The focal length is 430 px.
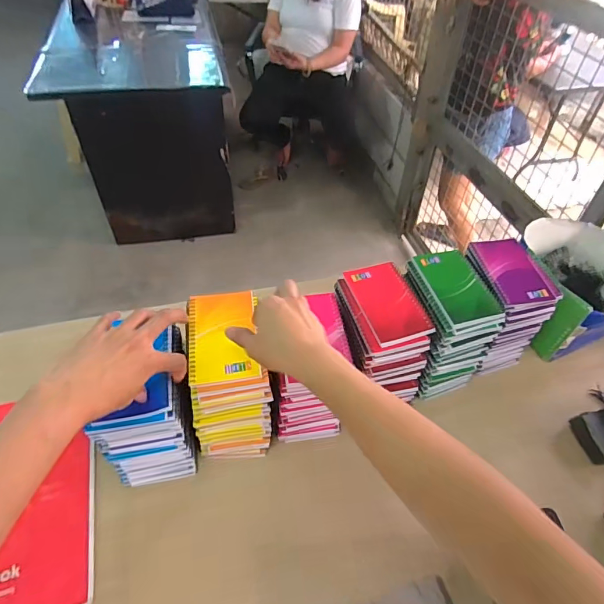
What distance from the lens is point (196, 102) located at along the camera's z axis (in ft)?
6.57

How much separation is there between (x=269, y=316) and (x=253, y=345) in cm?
3.5

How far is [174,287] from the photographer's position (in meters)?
2.21

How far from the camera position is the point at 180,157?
221.6cm

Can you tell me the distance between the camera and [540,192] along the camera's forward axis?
4.765 feet

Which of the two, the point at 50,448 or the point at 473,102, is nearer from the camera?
the point at 50,448

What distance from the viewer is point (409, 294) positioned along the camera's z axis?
628 mm

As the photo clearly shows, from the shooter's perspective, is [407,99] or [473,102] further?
[407,99]

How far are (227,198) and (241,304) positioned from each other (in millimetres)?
1907

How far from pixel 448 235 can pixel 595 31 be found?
1.17 meters

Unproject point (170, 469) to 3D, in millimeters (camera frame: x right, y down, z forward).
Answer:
(-179, 230, 627)

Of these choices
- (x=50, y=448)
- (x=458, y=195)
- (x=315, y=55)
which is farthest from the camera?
(x=315, y=55)

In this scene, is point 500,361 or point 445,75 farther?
point 445,75

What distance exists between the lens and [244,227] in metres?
2.71

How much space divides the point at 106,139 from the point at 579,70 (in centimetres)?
195.7

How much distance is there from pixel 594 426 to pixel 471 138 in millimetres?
1473

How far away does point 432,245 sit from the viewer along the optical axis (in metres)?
2.38

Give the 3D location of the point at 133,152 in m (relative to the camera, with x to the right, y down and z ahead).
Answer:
(-0.827, -0.744, 2.141)

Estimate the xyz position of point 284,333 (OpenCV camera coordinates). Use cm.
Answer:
(-1.6, 3.0, 42.8)

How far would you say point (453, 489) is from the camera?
325 millimetres

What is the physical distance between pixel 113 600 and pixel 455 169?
6.436ft

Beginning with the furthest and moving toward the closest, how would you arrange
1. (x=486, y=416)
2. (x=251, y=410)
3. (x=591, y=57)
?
1. (x=591, y=57)
2. (x=486, y=416)
3. (x=251, y=410)

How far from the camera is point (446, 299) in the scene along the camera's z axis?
61.5cm
